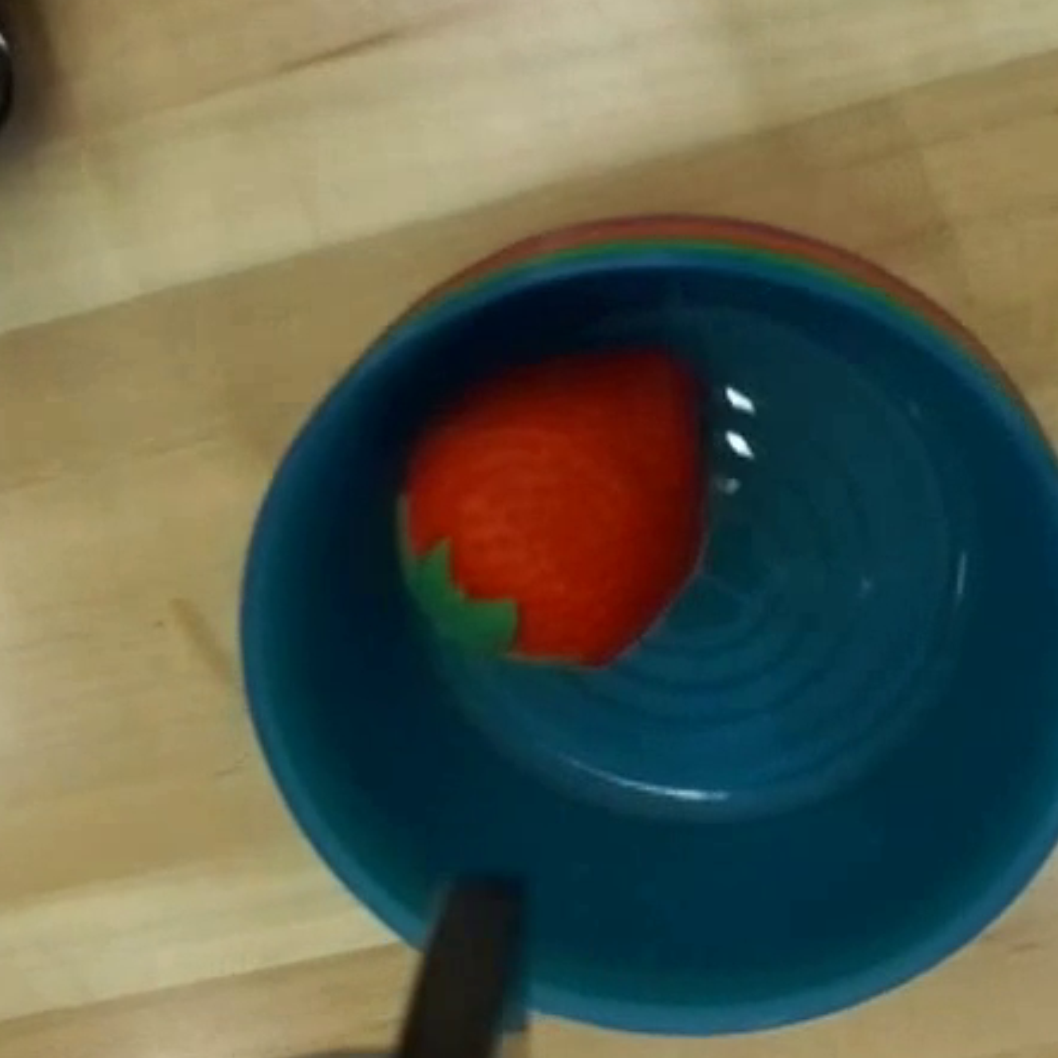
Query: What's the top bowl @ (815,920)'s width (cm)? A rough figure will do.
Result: Roughly 12 centimeters
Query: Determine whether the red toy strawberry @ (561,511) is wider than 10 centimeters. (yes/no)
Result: No
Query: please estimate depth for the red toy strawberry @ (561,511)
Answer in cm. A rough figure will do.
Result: Roughly 25 centimeters
